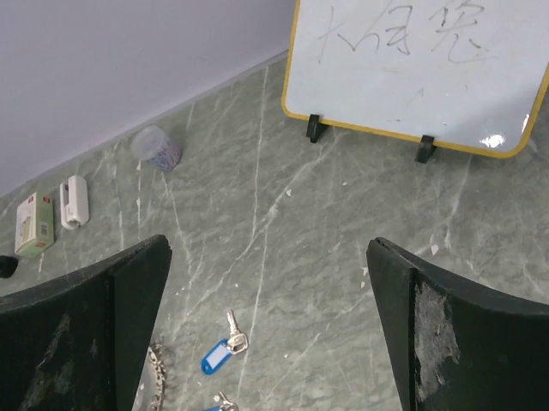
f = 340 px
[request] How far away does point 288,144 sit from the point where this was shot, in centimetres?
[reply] 49.7
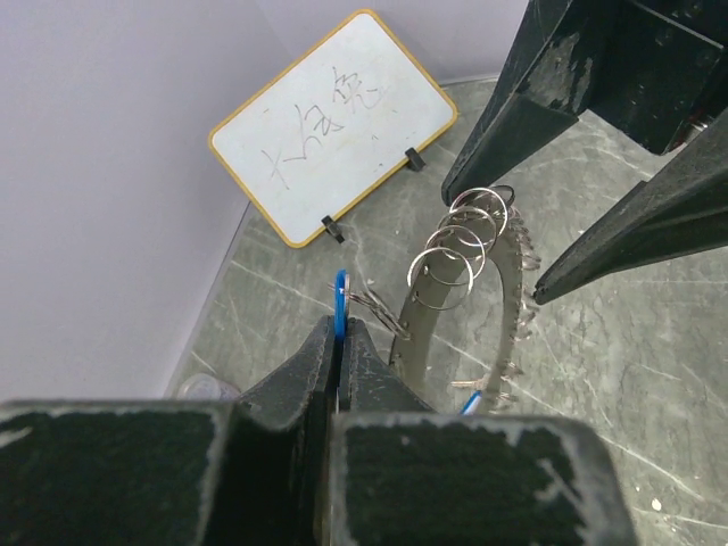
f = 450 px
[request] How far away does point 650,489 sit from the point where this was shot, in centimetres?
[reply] 35.9
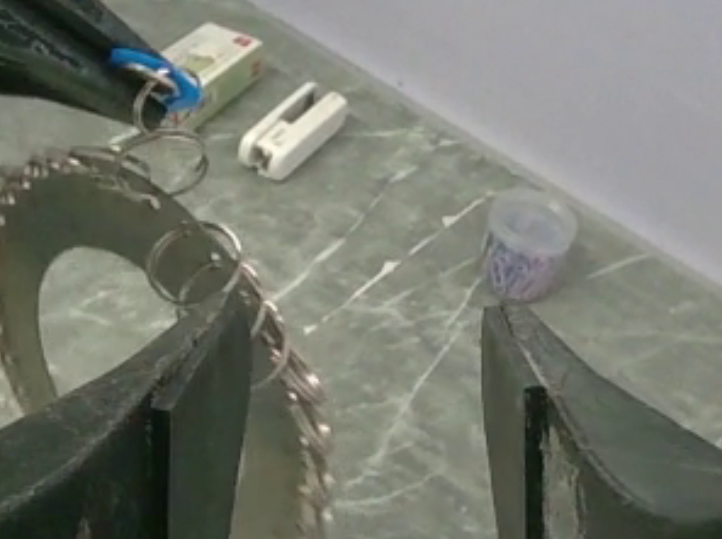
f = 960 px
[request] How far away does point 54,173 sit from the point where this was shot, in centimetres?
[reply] 22.2
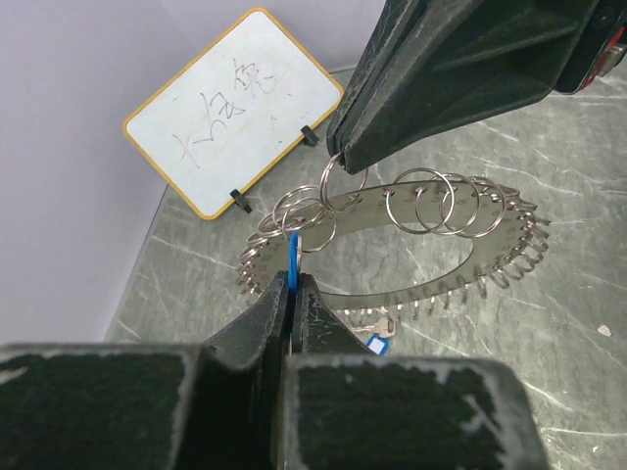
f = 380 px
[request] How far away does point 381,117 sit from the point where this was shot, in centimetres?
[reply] 10.9
